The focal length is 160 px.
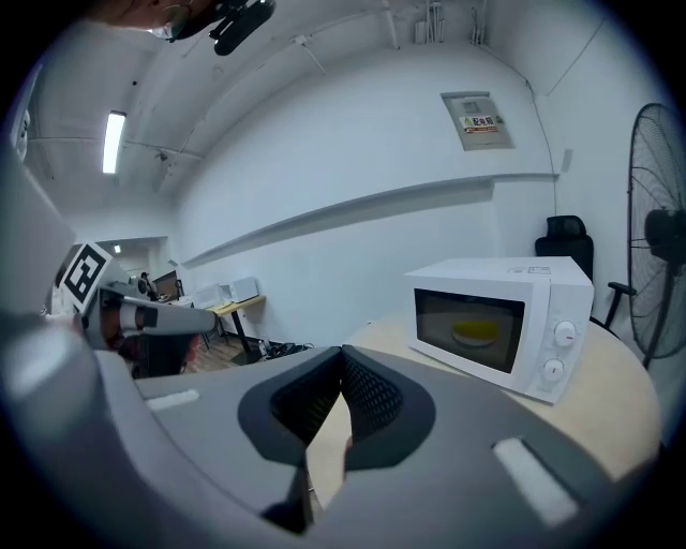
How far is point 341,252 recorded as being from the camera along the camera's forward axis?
4.657 ft

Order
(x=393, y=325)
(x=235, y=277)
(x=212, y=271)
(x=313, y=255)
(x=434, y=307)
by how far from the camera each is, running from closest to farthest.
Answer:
(x=434, y=307) < (x=393, y=325) < (x=313, y=255) < (x=235, y=277) < (x=212, y=271)

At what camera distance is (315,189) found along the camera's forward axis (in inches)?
49.46

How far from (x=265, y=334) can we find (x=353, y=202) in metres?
1.981

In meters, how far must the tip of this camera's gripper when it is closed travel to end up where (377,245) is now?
1.248

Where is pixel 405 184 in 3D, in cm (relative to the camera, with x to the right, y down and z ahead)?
(43.2, -58.3, 100.6)

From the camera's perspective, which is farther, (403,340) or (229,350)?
(229,350)

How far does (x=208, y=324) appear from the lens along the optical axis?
14.1 centimetres

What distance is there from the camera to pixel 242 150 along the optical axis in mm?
1508

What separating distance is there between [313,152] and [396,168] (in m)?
0.725

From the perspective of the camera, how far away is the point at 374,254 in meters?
1.316

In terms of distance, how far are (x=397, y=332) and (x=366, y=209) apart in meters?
1.012

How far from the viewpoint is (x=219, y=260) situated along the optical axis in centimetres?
217.4

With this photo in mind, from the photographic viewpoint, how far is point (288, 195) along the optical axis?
53.47 inches

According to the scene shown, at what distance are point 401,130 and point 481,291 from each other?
1.278 metres

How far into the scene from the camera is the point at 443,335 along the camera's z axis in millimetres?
360

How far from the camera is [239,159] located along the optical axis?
1544mm

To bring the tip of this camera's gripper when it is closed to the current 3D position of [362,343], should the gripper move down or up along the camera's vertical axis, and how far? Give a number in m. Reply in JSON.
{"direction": "down", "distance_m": 0.229}

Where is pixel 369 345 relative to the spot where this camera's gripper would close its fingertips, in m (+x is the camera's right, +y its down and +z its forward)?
(0.101, 0.228, 0.446)

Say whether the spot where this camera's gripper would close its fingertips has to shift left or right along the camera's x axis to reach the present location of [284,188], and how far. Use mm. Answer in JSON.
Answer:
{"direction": "left", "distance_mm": 541}

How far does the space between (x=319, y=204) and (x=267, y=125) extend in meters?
1.238

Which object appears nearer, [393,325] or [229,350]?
[393,325]

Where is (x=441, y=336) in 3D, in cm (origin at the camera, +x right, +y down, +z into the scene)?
(25.5, 17.5, 36.6)

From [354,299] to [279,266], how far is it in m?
0.901

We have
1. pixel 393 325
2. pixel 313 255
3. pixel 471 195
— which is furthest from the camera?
pixel 313 255

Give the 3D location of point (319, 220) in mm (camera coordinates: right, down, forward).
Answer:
(-217, -451, 1450)

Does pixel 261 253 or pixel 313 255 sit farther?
pixel 261 253
